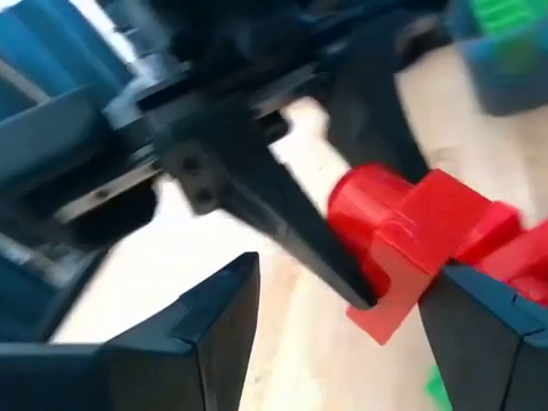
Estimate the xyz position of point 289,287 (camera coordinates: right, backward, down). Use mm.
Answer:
(14, -337, 74)

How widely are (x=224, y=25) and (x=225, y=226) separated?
1.160 ft

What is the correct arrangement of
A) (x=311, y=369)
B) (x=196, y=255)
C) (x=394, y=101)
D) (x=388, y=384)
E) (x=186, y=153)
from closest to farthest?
(x=186, y=153) < (x=394, y=101) < (x=388, y=384) < (x=311, y=369) < (x=196, y=255)

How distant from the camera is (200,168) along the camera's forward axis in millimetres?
111

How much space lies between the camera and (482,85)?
1.102 ft

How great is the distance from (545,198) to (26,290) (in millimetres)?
1897

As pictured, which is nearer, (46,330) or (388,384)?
(388,384)

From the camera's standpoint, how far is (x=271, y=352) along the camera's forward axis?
0.978ft

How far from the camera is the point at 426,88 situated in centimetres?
44.8

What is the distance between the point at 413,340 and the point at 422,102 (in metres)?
0.298

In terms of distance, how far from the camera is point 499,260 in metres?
0.215

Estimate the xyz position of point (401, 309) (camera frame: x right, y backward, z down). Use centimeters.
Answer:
(3.8, -10.7, 3.1)

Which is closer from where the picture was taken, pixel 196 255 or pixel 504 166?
pixel 504 166

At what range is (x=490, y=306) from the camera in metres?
0.067

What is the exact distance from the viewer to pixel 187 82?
12.1 cm

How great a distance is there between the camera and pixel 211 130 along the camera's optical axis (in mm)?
107
